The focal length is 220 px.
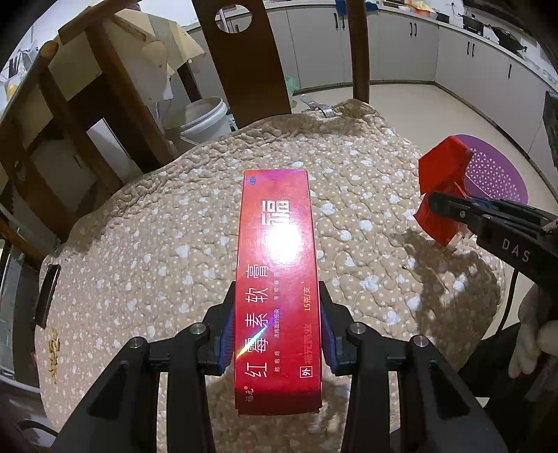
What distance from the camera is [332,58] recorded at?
114.6cm

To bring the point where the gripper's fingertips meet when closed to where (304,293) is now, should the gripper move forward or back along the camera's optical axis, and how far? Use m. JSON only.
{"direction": "back", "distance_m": 0.033}

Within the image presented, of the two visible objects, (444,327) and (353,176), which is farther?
(353,176)

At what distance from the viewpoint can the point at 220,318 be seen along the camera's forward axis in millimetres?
85

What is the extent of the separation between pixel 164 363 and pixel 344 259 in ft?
0.568

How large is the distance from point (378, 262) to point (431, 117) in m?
1.504

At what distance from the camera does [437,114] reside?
1036mm

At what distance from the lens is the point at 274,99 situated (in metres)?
0.293

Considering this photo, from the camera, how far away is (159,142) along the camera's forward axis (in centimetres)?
28.0

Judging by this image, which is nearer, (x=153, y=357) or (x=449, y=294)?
(x=153, y=357)

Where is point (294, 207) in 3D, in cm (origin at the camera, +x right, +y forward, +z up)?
(0.9, 11.7, 1.3)

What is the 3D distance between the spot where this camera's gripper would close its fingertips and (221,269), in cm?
10.3

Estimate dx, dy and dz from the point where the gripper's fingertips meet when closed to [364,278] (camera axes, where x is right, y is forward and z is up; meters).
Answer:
(0.079, 0.050, -0.007)

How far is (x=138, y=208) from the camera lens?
1.013 feet

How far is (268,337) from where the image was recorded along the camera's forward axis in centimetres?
8.8

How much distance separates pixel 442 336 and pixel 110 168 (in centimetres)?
48.9

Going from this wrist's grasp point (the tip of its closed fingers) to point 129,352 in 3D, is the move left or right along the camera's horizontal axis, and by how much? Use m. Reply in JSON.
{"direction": "left", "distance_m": 0.054}

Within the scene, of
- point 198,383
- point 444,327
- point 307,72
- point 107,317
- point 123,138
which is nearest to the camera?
point 198,383

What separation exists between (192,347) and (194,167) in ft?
1.008

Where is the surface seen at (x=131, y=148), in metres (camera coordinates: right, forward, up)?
(-0.254, 0.289, 0.145)

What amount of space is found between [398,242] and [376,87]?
1.777 metres

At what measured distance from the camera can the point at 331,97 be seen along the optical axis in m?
1.274

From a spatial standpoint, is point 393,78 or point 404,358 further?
point 393,78

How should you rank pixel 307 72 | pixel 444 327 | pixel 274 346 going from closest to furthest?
1. pixel 274 346
2. pixel 444 327
3. pixel 307 72

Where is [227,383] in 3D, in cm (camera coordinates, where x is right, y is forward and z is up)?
(-4.4, 14.8, -13.1)

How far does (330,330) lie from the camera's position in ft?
0.258

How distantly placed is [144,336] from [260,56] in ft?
1.277
